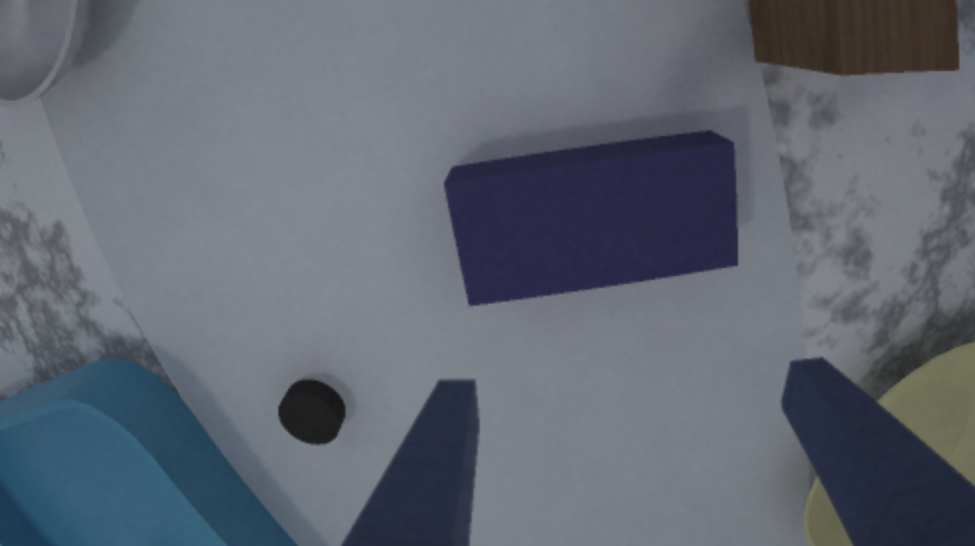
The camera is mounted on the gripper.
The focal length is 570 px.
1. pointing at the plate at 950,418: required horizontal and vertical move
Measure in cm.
21.3 cm right; 11.8 cm down
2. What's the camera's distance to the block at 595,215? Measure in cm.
around 17.8 cm
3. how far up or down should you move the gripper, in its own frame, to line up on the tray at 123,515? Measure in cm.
19.6 cm down
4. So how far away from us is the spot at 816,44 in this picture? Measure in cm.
around 13.7 cm
